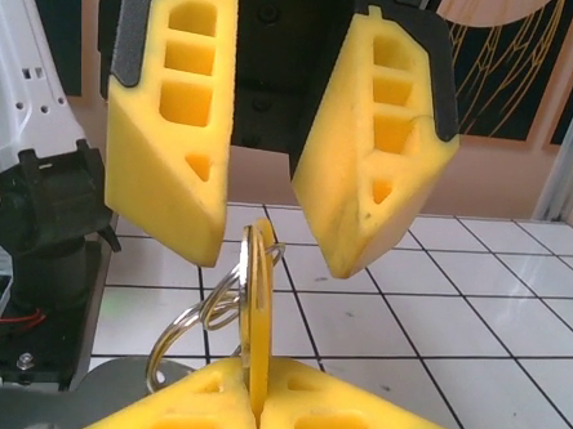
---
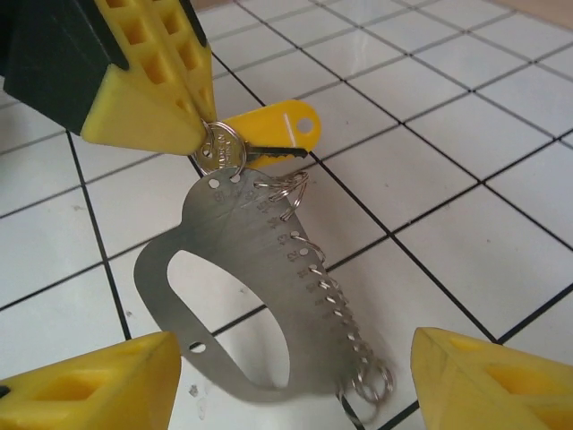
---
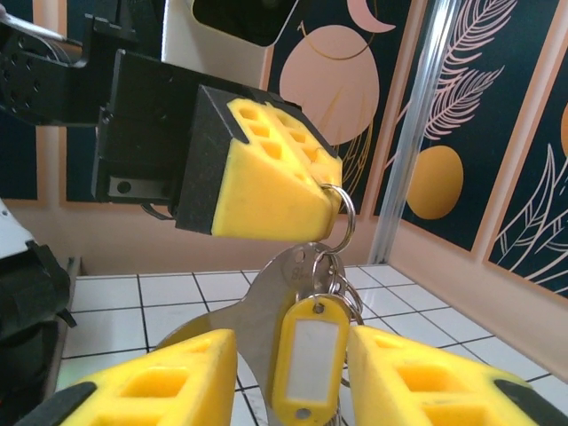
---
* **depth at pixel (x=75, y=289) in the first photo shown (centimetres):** 44.2
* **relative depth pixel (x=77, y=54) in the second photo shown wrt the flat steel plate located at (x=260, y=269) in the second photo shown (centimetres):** -4.4
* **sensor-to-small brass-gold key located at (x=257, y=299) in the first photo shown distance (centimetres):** 7.6
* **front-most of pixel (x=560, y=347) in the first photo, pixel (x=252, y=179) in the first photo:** pixel (x=560, y=347) in the first photo
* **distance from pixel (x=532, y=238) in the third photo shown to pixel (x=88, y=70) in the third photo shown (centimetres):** 73.2
